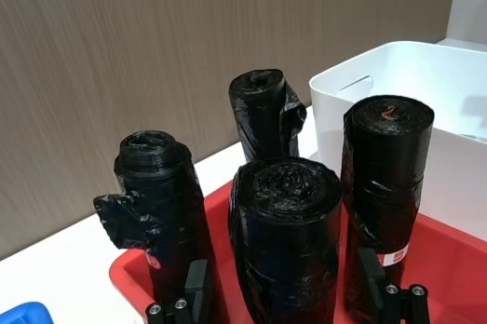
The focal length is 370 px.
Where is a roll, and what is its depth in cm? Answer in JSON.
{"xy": [284, 199], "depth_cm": 14.0}
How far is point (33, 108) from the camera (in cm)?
32.6
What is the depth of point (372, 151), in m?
0.187
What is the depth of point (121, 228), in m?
0.191
